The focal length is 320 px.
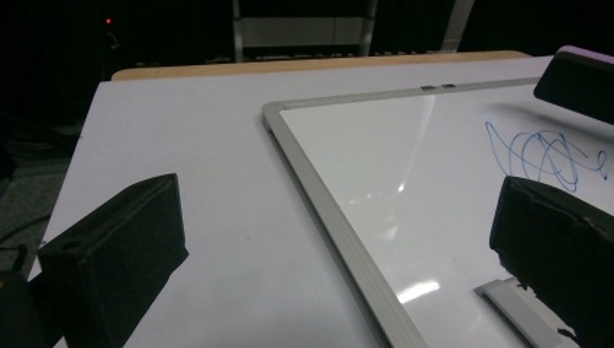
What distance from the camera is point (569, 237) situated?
63mm

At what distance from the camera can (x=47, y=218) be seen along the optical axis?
1.027 metres

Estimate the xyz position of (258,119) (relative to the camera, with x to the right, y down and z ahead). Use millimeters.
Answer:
(-51, -57, 328)

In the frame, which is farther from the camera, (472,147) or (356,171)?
(472,147)

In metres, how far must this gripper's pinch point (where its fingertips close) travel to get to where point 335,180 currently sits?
0.137

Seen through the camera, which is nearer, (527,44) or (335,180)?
(335,180)

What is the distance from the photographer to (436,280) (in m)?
0.186

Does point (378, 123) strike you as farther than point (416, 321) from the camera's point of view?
Yes

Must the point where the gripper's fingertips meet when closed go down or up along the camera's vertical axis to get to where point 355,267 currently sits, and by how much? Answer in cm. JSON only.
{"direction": "down", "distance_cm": 4.6}

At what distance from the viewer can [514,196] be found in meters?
0.078

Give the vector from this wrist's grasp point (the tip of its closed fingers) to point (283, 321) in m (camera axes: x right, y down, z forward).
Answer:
(-0.022, 0.070, 0.051)

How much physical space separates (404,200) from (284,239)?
0.096 meters

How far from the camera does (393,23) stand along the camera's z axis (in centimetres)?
225.9

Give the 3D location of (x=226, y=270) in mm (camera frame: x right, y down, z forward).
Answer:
(-48, 57, 186)

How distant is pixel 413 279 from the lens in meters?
0.186

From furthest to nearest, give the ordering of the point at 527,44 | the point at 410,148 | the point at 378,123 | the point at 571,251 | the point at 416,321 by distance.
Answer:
1. the point at 527,44
2. the point at 378,123
3. the point at 410,148
4. the point at 416,321
5. the point at 571,251

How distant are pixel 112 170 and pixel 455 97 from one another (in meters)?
0.376

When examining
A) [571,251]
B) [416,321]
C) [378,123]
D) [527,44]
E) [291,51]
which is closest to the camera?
[571,251]

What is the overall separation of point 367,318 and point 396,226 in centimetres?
7.0

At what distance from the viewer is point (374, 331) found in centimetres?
16.1

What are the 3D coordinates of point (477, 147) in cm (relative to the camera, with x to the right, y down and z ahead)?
(16.3, -2.6, 30.1)

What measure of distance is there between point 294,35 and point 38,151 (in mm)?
1316

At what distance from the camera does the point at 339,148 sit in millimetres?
284

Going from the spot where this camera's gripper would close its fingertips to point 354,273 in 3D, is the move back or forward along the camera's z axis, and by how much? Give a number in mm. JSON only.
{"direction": "forward", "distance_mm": 65}

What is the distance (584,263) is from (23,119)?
4.982ft

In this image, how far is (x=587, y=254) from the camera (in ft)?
0.197

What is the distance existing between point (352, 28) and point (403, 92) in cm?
161.4
